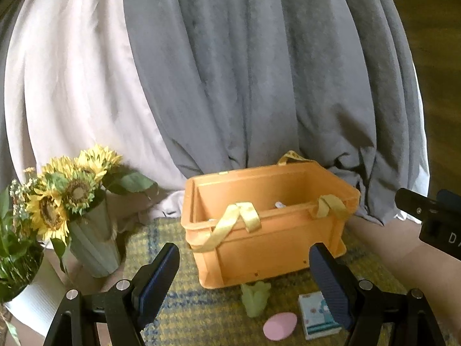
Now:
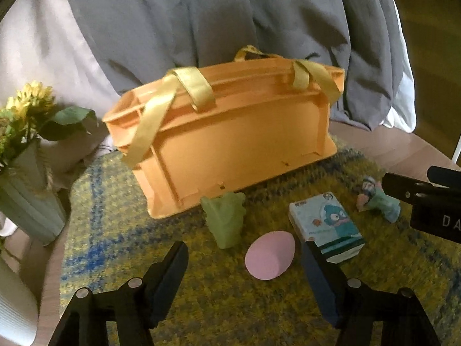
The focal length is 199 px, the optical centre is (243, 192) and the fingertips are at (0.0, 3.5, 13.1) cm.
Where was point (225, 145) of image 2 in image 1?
[263, 249]
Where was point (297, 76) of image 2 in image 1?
[320, 209]
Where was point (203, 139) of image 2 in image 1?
[248, 244]
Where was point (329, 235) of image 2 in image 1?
[319, 319]
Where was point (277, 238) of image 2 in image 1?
[287, 316]
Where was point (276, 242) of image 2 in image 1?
[285, 318]
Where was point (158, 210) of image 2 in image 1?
[208, 283]
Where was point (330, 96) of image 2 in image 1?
[344, 218]
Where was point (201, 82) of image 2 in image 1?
[254, 217]
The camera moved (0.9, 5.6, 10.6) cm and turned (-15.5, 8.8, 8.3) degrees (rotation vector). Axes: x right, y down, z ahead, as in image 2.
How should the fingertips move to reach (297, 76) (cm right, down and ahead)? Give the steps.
Match in image 1: (320, 209)
Lens distortion: too large to triangulate
Estimated depth ≈ 17.4 cm
Right of the camera ≈ 5.5 cm
Down from the camera ≈ -11.9 cm
From the fingertips = (right, down, depth) - fingertips = (5.5, -11.9, 17.4) - (0.0, 3.5, 13.1) = (5.5, -15.4, 4.3) cm
If I closed now, would that point be between the fingertips? no
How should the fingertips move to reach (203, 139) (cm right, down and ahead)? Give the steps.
Match in image 1: (248, 244)
Lens distortion: too large to triangulate
Estimated depth ≈ 19.8 cm
Right of the camera ≈ -4.2 cm
Down from the camera ≈ -5.5 cm
From the fingertips = (right, down, depth) - fingertips = (-4.2, -5.5, 19.8) - (0.0, 3.5, 13.1) = (-4.2, -9.0, 6.7) cm
If I closed now, would that point be between the fingertips? no
